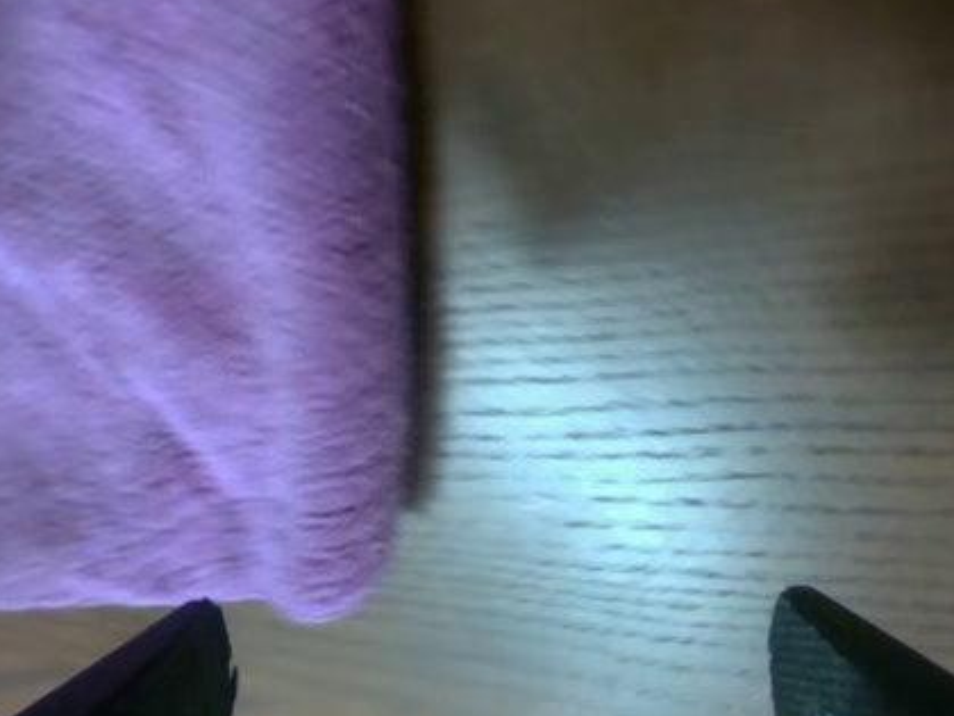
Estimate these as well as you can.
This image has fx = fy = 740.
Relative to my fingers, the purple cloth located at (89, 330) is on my left.
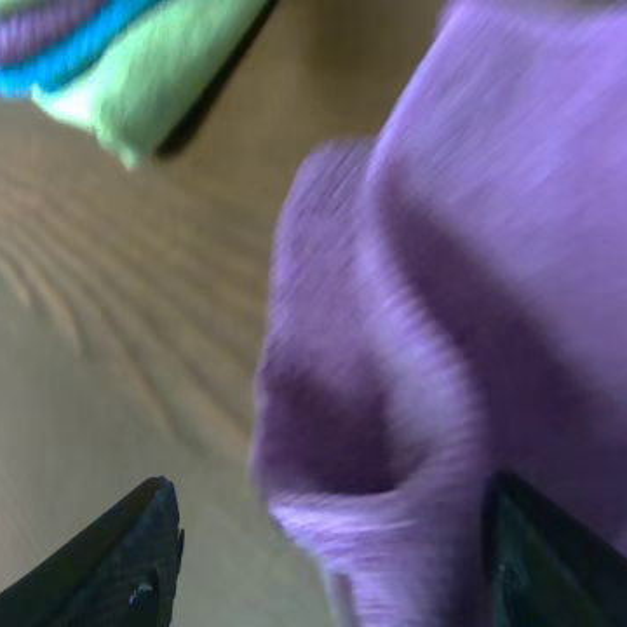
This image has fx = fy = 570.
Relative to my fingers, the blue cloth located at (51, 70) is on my left.
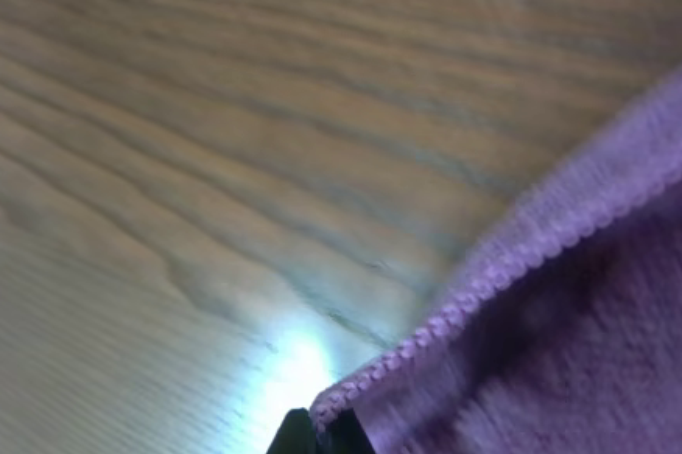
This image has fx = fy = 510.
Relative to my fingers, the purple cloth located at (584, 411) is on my right.
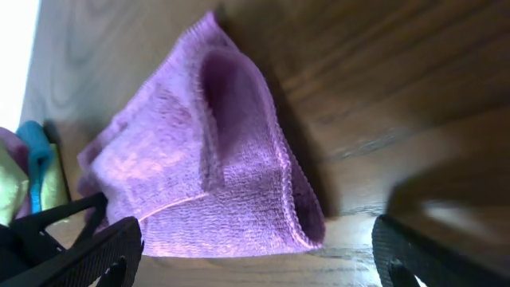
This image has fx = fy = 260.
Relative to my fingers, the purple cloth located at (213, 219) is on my left.
